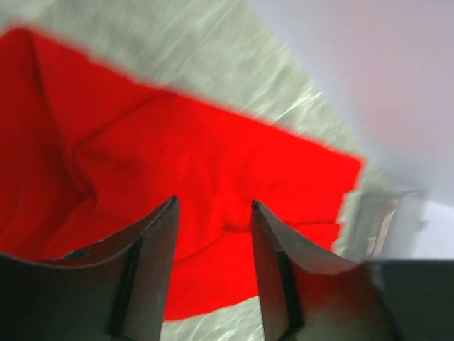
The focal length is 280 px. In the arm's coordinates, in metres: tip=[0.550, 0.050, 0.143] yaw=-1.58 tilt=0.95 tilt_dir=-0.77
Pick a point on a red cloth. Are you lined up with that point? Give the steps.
Red cloth: pixel (98, 145)
Where the gripper would land if lowered straight down: (123, 167)
Offset right in the picture ≈ -0.019 m
Offset up in the picture ≈ 0.021 m
Picture right, in the arm's axes = (cos(yaw), sin(yaw)) = (cos(-1.58), sin(-1.58)) = (-0.009, -1.000)
Picture up, in the arm's axes = (-sin(yaw), cos(yaw)) = (1.000, -0.009)
Move = offset right × picture right + offset up × picture up = -0.019 × (-0.009, -1.000) + 0.021 × (1.000, -0.009) = (0.021, 0.019) m
Goal = tip + move = (0.550, 0.050) + (0.021, 0.019) = (0.571, 0.069) m
Length of the move = √(0.021² + 0.019²) = 0.028 m
Lined up (within 0.02 m)? 0.028 ≥ 0.02, so no
